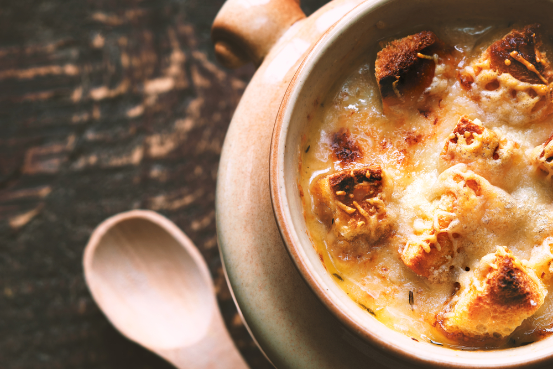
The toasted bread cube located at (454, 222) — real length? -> around 1.3 in
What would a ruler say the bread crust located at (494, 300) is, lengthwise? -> around 1.1 in
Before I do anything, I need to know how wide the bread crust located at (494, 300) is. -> around 0.7 in
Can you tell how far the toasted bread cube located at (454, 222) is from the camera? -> around 6.4 in
